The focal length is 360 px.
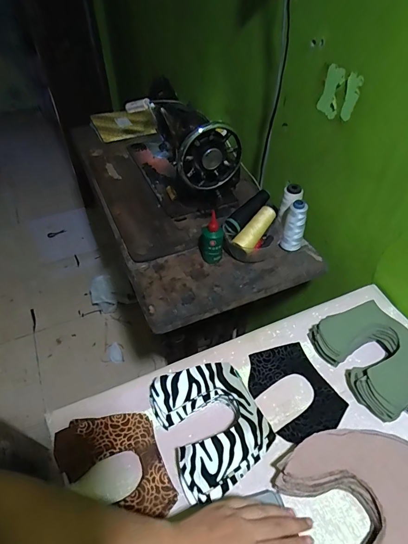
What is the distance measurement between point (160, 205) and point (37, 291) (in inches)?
41.58

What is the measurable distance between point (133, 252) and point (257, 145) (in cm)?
43.9

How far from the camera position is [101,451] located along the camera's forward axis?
1.580ft

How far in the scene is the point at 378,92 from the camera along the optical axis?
0.576 m

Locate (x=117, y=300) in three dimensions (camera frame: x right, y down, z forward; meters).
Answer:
(-0.360, 0.116, 1.475)

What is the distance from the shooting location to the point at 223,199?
2.677 feet

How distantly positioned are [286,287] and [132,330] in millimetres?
838

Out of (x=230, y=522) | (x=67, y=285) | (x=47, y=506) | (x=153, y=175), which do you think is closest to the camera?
(x=47, y=506)

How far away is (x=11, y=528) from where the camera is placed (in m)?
0.302

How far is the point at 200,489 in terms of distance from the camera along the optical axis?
1.424 ft

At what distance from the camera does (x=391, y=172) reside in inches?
22.92

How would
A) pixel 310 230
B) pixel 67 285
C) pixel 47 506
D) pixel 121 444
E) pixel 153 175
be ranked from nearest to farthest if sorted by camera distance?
pixel 47 506 < pixel 121 444 < pixel 310 230 < pixel 153 175 < pixel 67 285

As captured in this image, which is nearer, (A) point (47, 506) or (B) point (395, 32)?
(A) point (47, 506)

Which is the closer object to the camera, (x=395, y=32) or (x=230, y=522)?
(x=230, y=522)

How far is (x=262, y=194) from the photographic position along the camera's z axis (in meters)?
0.743

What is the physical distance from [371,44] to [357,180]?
0.709 feet

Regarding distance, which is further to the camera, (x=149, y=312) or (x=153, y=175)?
(x=153, y=175)

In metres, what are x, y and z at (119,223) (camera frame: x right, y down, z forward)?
(-0.190, -0.109, 0.805)

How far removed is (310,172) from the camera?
0.779 metres

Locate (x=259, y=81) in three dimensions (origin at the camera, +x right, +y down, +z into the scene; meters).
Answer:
(0.132, -0.454, 0.851)

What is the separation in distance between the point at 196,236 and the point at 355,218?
32.0cm

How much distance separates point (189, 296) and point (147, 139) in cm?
56.1

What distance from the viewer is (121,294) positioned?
57.58 inches
